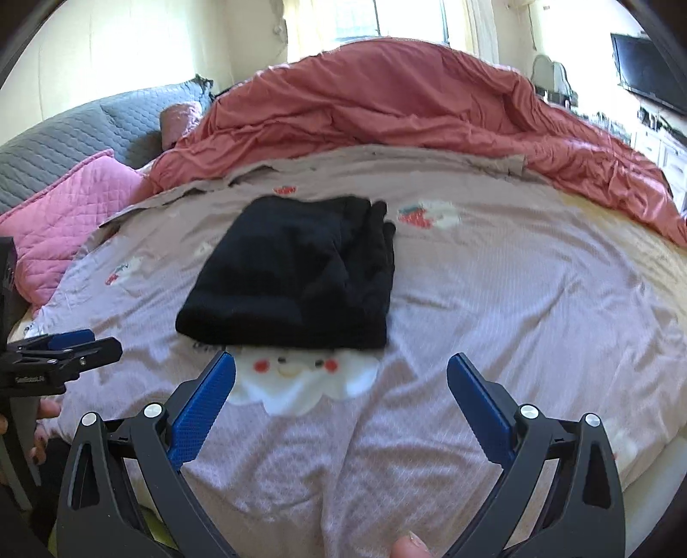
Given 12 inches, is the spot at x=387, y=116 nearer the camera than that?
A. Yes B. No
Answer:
B
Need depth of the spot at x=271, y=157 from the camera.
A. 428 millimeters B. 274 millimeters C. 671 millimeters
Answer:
C
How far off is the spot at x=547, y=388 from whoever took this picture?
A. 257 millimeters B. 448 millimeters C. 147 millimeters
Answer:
C
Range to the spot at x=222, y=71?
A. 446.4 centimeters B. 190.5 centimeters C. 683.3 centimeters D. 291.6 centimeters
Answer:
B
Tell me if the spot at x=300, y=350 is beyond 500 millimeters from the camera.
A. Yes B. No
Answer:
B
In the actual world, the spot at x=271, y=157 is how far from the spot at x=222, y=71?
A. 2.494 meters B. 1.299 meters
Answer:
A
